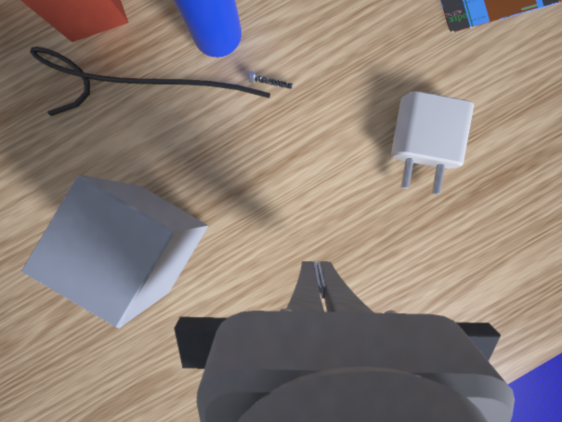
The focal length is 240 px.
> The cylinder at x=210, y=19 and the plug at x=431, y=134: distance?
My estimate is 5.2 inches.
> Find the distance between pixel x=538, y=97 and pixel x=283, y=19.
That's roughly 6.6 inches.
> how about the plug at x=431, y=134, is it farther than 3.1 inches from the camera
yes
